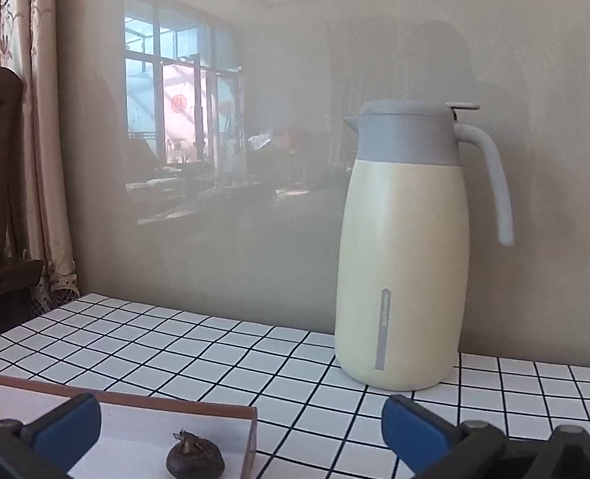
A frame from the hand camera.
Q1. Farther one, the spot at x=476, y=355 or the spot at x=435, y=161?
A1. Seen from the camera, of the spot at x=476, y=355 and the spot at x=435, y=161 the further one is the spot at x=476, y=355.

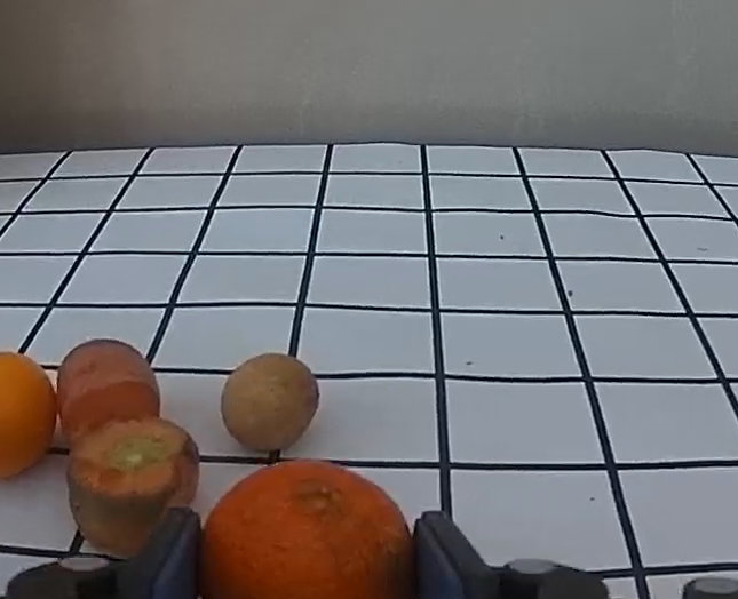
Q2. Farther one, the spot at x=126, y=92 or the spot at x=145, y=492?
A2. Seen from the camera, of the spot at x=126, y=92 and the spot at x=145, y=492 the further one is the spot at x=126, y=92.

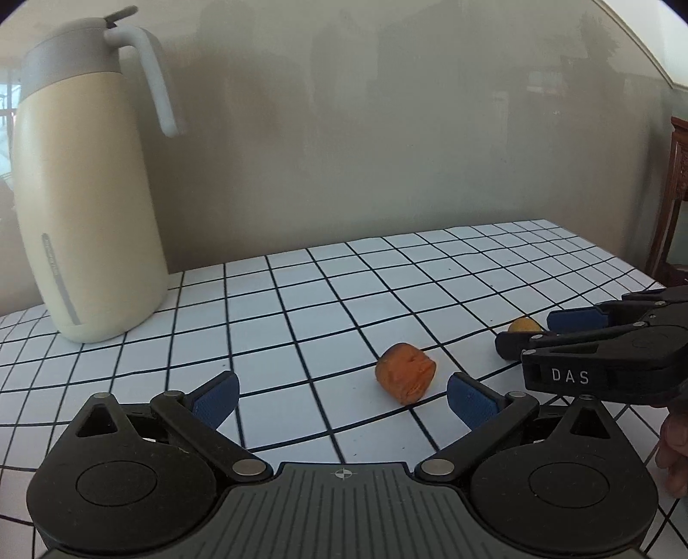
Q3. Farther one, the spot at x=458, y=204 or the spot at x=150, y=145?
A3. Seen from the camera, of the spot at x=458, y=204 and the spot at x=150, y=145 the further one is the spot at x=458, y=204.

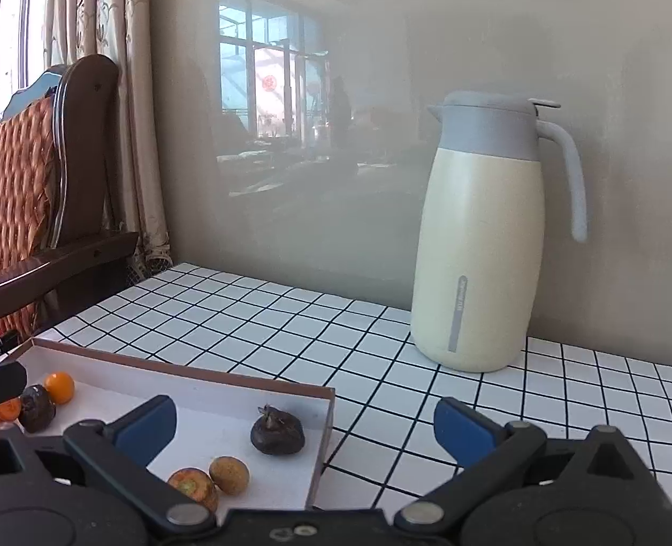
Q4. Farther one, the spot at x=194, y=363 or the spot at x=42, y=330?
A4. Seen from the camera, of the spot at x=194, y=363 and the spot at x=42, y=330 the further one is the spot at x=42, y=330.

